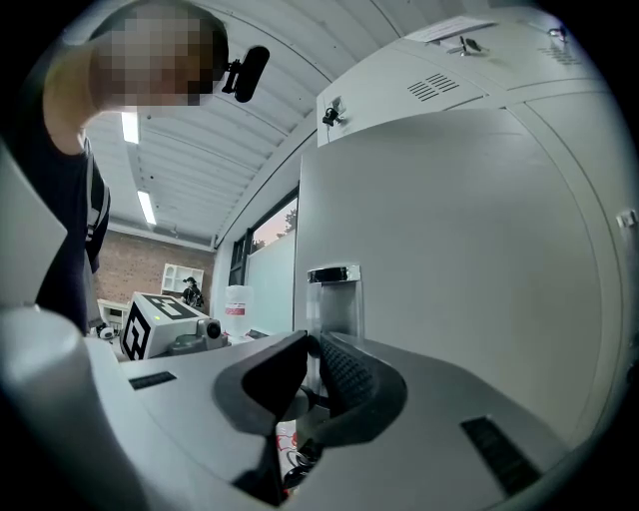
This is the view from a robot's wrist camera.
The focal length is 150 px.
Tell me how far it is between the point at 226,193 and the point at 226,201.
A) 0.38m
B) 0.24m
B
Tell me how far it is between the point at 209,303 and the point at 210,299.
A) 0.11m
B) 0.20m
A
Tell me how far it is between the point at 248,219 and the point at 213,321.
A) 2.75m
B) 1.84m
A
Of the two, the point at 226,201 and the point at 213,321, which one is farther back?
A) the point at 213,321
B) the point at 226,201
B
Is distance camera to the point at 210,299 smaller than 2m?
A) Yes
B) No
B
